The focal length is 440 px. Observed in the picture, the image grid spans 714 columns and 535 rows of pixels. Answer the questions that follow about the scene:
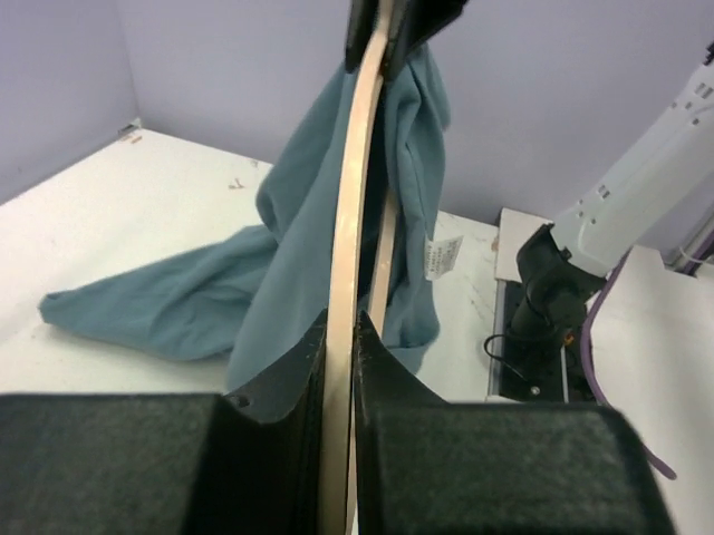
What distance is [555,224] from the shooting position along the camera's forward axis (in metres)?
0.457

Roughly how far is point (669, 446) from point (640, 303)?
0.235m

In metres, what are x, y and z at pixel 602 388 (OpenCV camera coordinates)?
(0.283, 0.139, 0.510)

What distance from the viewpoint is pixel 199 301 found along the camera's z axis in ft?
1.628

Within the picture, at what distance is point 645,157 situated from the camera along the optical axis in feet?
1.202

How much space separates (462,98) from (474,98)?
19 millimetres

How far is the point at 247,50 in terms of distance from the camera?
28.74 inches

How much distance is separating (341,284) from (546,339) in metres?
0.433

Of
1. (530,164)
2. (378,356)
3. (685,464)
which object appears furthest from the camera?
(530,164)

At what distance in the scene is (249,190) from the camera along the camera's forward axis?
72.4cm

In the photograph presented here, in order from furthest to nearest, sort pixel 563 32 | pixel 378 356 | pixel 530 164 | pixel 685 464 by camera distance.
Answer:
pixel 530 164
pixel 563 32
pixel 685 464
pixel 378 356

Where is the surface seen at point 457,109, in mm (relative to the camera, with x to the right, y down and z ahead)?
(150, -257, 691)

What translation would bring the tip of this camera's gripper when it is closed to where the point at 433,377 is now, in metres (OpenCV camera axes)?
(0.087, 0.097, 0.346)

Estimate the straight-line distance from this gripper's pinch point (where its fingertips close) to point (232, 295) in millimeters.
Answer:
381

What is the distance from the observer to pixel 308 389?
0.297 ft

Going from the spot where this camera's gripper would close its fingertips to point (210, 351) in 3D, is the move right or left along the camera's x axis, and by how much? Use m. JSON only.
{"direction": "left", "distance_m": 0.155}

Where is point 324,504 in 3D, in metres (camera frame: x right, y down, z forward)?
(-0.009, 0.054, 0.100)

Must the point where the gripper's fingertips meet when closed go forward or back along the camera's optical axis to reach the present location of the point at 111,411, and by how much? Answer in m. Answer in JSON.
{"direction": "back", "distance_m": 0.115}

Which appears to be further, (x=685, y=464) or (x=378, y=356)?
(x=685, y=464)

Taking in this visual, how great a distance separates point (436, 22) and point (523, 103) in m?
0.503

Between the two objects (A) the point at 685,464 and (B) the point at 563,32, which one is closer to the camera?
(A) the point at 685,464

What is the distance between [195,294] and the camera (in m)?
0.499

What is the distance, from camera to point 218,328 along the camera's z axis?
0.484 m

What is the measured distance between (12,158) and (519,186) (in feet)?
2.627

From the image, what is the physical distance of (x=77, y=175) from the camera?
68.7 centimetres

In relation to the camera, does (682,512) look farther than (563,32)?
No

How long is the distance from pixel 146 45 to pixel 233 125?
7.93 inches
